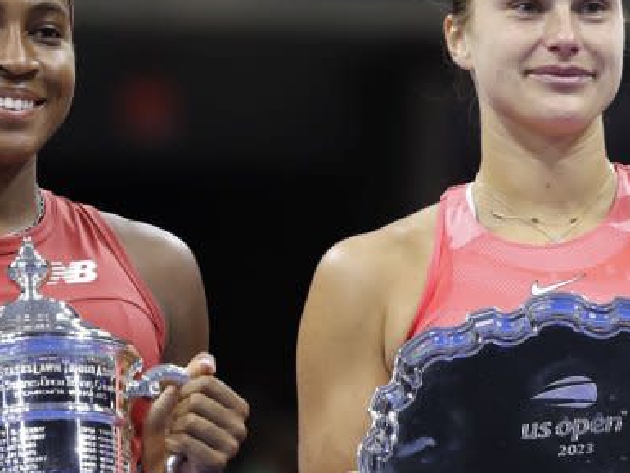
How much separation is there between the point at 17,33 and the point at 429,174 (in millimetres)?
14611

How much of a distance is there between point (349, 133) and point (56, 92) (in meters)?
15.7

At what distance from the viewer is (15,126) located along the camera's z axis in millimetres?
5097

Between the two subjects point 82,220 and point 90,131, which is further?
point 90,131

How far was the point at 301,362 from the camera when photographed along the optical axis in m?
5.10

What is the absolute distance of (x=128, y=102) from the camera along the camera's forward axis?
65.5 ft

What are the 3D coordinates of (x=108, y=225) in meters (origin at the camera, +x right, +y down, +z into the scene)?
(-0.27, -0.01, 5.42)

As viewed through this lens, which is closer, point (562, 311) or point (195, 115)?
point (562, 311)

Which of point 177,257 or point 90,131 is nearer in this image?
point 177,257

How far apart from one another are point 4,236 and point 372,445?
0.76m

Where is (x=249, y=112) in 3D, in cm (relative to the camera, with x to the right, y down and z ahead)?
(-32, -61, 2073)

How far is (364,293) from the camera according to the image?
16.6ft

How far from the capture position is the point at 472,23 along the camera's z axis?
5213 millimetres

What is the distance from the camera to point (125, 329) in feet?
16.8

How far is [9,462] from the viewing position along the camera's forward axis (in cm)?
457

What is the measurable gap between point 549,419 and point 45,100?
2.74 ft

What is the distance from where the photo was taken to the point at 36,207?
535 centimetres

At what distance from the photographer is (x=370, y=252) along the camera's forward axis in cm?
509

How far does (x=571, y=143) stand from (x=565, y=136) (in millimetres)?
34

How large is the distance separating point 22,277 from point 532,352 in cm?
61

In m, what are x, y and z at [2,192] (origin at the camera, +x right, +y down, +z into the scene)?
(-0.39, -0.06, 5.28)
